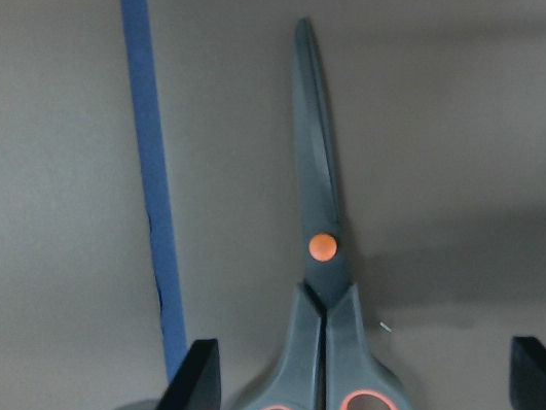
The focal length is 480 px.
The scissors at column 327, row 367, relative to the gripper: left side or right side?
Left.
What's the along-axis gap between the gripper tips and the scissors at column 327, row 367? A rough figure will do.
Roughly 2 centimeters.
